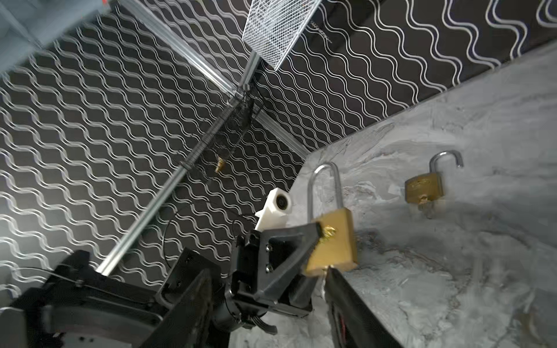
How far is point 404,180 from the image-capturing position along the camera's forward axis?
1.164ft

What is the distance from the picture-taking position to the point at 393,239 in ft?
1.011

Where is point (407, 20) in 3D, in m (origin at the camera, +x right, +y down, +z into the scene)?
(0.278, -0.277, 0.387)

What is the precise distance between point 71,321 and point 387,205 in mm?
486

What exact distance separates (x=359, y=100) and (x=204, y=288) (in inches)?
24.55

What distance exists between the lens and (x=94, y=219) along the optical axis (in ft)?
1.954

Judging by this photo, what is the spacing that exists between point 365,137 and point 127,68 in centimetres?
83.5

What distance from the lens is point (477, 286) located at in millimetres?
204

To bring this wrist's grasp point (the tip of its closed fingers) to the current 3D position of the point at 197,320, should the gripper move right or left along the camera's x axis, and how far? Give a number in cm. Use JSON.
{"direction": "left", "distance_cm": 2.6}

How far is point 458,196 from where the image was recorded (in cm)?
26.7

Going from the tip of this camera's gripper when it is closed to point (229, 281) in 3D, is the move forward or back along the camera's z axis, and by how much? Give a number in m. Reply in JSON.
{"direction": "forward", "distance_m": 0.102}

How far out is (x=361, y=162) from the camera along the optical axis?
49.1cm

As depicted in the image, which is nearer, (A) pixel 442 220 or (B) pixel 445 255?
(B) pixel 445 255

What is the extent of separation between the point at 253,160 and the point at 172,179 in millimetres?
321

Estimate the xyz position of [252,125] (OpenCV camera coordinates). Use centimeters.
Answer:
(-7.4, -18.3, 87.0)

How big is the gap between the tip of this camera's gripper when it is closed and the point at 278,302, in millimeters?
121

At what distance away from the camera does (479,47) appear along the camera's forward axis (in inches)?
14.09

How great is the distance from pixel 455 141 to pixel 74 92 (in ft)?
3.263

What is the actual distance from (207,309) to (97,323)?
27.4 cm

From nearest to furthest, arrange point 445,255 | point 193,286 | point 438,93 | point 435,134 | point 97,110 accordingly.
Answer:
1. point 193,286
2. point 445,255
3. point 435,134
4. point 438,93
5. point 97,110

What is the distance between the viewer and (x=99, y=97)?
2.138 ft

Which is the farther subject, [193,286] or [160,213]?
[160,213]

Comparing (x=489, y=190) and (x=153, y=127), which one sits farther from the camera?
(x=153, y=127)

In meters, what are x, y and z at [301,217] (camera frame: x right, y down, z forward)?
(0.098, 0.138, 0.583)

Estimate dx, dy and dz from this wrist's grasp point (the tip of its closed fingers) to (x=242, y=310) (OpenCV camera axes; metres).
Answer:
(-0.028, 0.099, 0.125)

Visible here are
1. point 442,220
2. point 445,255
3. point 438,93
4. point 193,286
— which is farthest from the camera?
point 438,93

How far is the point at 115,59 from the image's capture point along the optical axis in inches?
27.18
